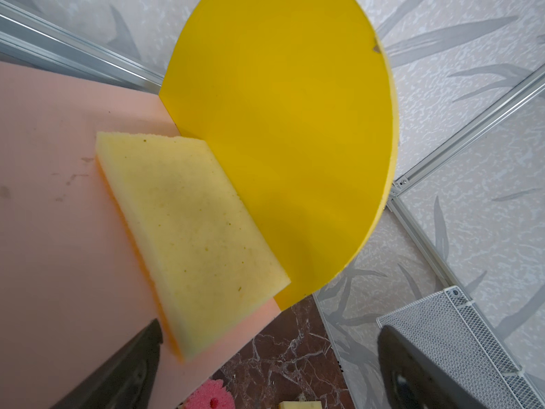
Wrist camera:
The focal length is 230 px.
Plotting raw top-origin pixel (x, y) centers on a standard y-up chart, which point sits nearer the chart's bottom, the pink sponge near <210, 400> or the pale yellow sponge near <217, 272>?
=> The pale yellow sponge
If the pale yellow sponge near <217, 272> and the pink sponge near <210, 400> were towed in a line straight toward the camera, would the pale yellow sponge near <217, 272> be in front?
=> Yes
Would it be a mistake to say the pink sponge near <210, 400> is farther from the camera than the pale yellow sponge near <217, 272>?
=> No
If rows were numbered upward starting from the bottom edge, which of the pink sponge near <210, 400> or the pale yellow sponge near <217, 272> would be in a higher-numbered row?
=> The pale yellow sponge
